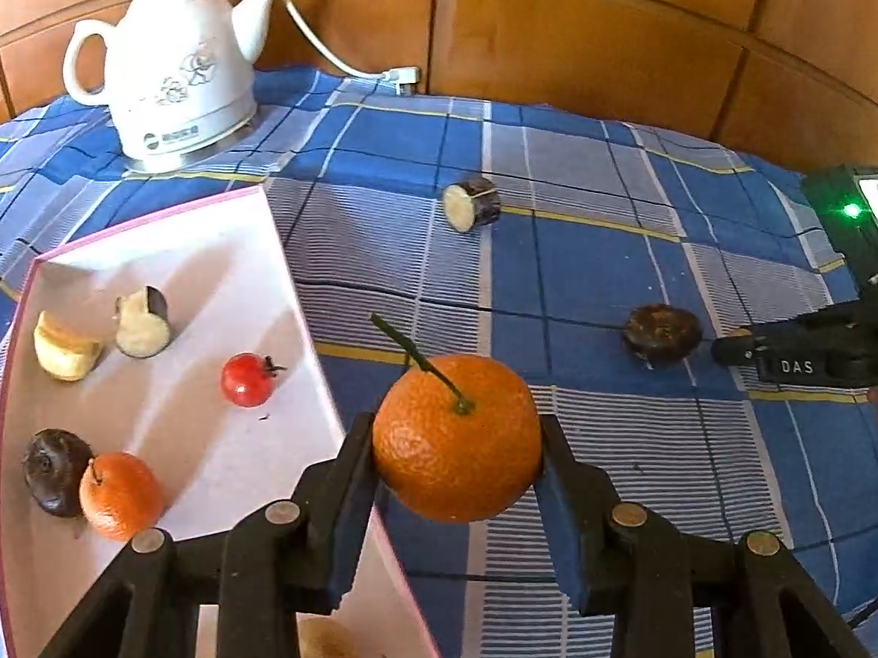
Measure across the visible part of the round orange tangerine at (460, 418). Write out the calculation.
Actual span ~ 3.8 cm
Edge pixels: (372, 419), (538, 418)
Apparent span = sqrt((538 - 372)**2 + (419 - 418)**2) = 166 px
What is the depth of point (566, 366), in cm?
25.5
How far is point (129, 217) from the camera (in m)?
0.302
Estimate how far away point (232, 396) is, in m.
0.194
